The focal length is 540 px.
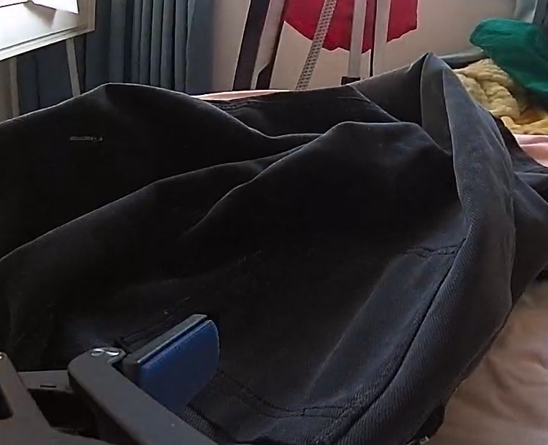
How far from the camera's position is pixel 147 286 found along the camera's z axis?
32.9 centimetres

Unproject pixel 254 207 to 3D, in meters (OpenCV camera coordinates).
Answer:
(-0.013, -0.010, 0.356)

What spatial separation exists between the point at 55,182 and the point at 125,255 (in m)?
0.101

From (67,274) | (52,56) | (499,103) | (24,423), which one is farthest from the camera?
(52,56)

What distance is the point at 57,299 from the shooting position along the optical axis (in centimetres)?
31.1

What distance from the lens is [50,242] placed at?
321 millimetres

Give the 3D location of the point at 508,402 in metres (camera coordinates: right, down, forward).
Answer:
(0.138, 0.113, 0.293)

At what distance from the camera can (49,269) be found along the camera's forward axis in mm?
312

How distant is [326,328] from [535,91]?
55.72 inches

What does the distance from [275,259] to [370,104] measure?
0.179m

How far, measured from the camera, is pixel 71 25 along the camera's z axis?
64.27 inches

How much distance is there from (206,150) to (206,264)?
0.360 feet

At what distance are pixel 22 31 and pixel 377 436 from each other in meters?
1.561

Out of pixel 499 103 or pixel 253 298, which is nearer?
pixel 253 298

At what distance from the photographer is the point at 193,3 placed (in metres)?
1.751

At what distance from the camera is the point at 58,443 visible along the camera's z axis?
71mm

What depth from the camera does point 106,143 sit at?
0.409 m

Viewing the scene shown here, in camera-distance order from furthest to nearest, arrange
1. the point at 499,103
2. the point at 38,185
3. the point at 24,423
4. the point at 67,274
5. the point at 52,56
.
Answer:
the point at 52,56 > the point at 499,103 > the point at 38,185 > the point at 67,274 > the point at 24,423

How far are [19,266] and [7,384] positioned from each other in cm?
25.2

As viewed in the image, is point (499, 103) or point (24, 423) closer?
point (24, 423)

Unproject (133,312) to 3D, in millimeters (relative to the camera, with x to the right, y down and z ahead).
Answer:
(-85, 53, 313)

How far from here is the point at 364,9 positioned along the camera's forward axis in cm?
130.3

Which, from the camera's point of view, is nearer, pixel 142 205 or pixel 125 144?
pixel 142 205
